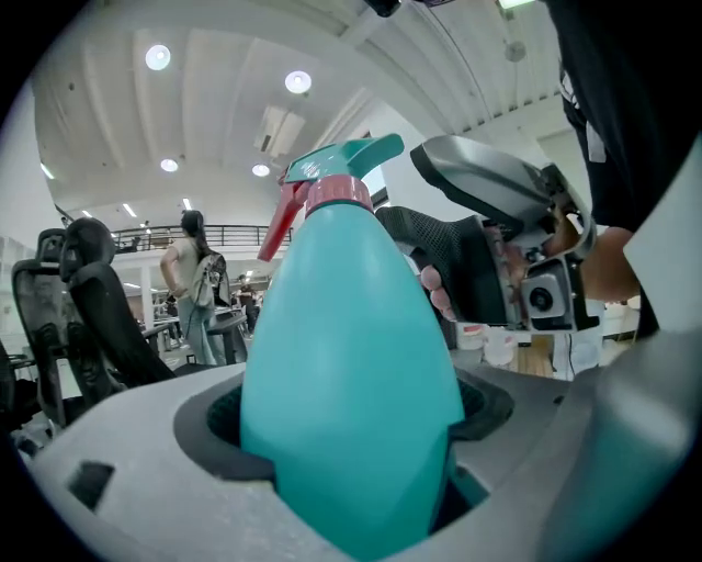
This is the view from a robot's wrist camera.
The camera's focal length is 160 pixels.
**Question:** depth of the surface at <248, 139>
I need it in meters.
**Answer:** It's roughly 3.437 m from the lens.

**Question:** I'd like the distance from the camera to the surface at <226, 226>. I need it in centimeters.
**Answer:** I'd say 446.8 cm.

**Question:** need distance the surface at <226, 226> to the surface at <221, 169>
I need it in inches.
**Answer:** Close to 81.2 in.

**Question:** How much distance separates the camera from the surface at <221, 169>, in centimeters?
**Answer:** Depth: 407.2 cm.

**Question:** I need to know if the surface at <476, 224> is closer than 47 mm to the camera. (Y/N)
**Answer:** N

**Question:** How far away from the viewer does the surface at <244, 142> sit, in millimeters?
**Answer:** Its depth is about 3456 mm.

